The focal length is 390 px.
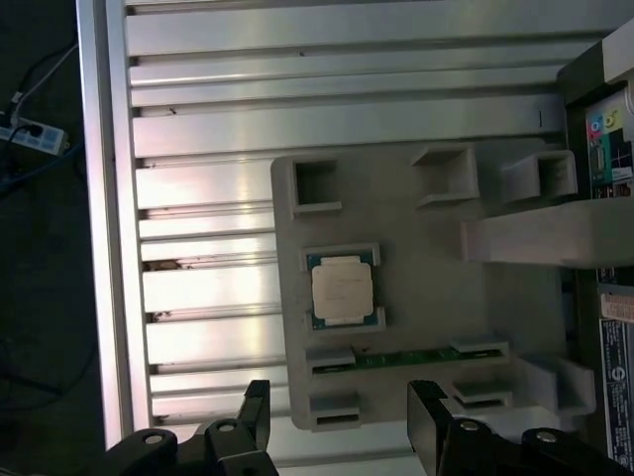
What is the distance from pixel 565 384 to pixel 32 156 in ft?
4.280

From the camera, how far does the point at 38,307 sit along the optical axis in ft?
3.566

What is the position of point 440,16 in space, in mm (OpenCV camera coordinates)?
(99, -180, 308)

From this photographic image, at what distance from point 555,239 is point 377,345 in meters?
0.155

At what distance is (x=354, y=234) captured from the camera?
0.974 feet

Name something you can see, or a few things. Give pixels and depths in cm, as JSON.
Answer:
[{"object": "green memory stick", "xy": [406, 355], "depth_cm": 29.3}, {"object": "cpu", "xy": [342, 290], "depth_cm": 28.2}]

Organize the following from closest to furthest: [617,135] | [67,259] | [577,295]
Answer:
1. [617,135]
2. [577,295]
3. [67,259]

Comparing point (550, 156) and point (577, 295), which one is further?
point (577, 295)

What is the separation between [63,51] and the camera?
1.098 meters

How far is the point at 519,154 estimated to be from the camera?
0.990 ft

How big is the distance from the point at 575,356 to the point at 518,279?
2.97 inches

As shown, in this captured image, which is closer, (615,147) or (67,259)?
(615,147)

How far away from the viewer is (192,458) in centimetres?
9.9

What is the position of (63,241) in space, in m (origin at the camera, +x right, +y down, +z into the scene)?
(-0.702, -0.007, 1.086)

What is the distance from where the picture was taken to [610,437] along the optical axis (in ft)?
0.956

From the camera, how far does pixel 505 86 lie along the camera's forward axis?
0.309 m

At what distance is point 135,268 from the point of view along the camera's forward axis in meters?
0.299

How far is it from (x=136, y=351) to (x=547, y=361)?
0.310 metres
